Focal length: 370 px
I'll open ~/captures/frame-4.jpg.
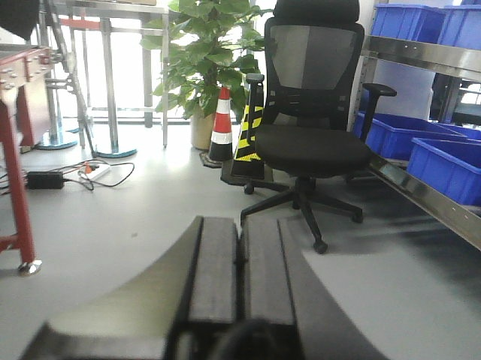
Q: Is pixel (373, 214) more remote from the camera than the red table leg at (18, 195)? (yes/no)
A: Yes.
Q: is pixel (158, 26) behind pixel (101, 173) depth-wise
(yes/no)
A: Yes.
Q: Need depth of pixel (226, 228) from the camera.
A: Depth: 0.11 m.
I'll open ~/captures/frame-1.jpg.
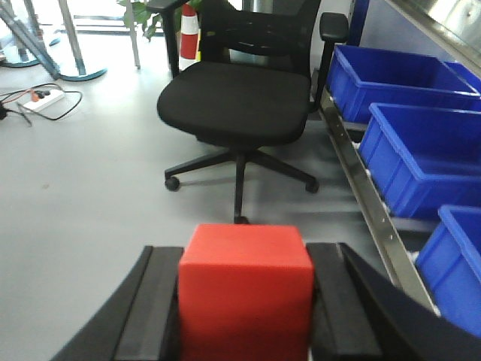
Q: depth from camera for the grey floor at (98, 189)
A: It's about 1.48 m away.
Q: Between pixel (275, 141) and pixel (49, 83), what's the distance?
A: Approximately 1.64 m.
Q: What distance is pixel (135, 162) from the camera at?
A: It's about 1.62 m away.
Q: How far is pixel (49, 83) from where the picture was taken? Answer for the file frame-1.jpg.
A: About 2.15 m from the camera.
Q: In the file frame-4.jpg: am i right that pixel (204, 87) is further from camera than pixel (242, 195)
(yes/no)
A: Yes.
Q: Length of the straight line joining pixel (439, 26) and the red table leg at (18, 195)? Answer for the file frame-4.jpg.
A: The distance is about 1.73 m.
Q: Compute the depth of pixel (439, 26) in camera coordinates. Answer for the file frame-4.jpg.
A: I'd say 1.53 m.
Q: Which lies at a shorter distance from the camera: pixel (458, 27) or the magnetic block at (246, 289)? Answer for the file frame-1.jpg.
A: It looks like the magnetic block at (246, 289) is nearer.
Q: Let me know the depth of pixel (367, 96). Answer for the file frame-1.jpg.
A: Pixel (367, 96) sits about 1.27 m away.
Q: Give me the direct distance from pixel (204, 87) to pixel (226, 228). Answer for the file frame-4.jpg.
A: About 2.45 m apart.
